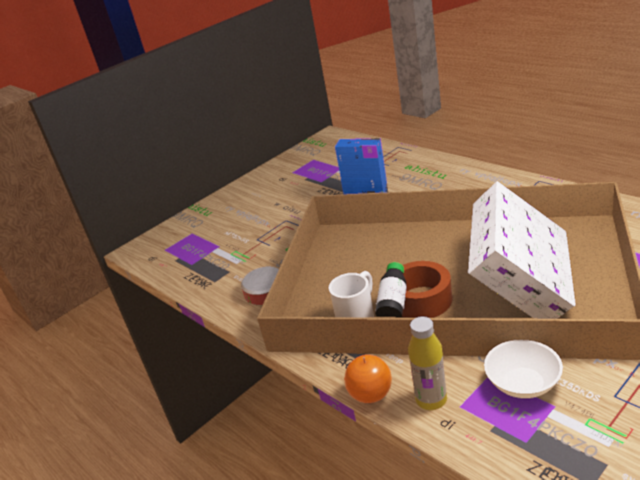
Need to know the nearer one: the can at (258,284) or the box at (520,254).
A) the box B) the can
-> A
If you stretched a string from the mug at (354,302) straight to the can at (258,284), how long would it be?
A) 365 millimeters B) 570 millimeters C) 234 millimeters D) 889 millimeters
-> C
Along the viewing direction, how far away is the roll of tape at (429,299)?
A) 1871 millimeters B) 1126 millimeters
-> B
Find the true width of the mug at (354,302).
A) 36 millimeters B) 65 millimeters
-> B
